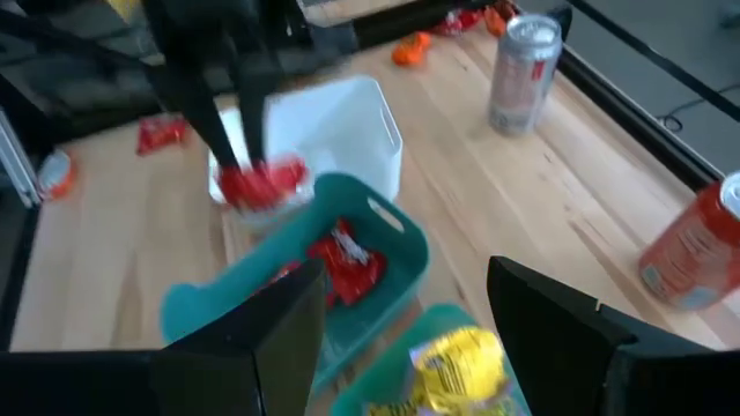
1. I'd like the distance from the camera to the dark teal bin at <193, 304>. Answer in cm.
about 32.4 centimeters
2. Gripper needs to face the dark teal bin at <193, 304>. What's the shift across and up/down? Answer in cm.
left by 17.0 centimeters, then down by 13.6 centimeters
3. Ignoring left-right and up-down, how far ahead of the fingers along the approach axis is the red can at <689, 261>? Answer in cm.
about 16.1 centimeters
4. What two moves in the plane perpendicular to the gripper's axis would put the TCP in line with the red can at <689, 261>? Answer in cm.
right by 23.3 centimeters, then down by 8.5 centimeters
